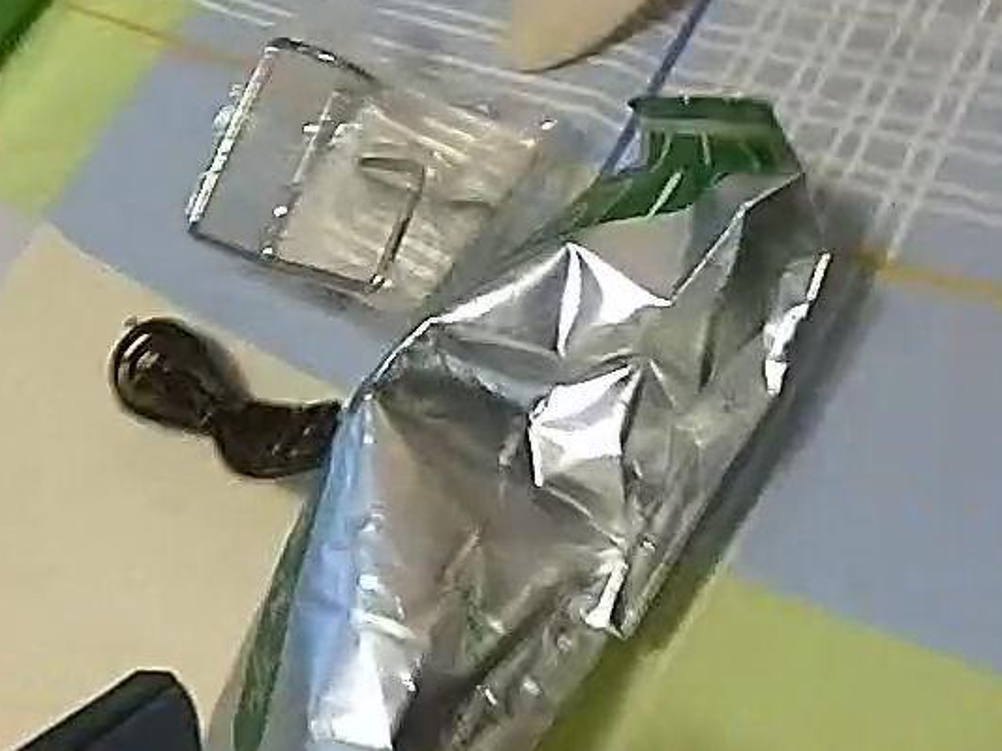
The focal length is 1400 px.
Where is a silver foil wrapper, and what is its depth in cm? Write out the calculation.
Position in the image: (531, 460)
Opposite edges: (350, 401), (634, 630)
Apparent size = sqrt((634 - 350)^2 + (630 - 401)^2) = 365 px
Real size: about 6.5 cm
Distance = focal length * real size / apparent size = 1400 * 6.5 / 365 = 24.9 cm
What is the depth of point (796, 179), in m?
0.252
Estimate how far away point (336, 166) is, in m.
0.319
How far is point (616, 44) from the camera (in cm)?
33.8
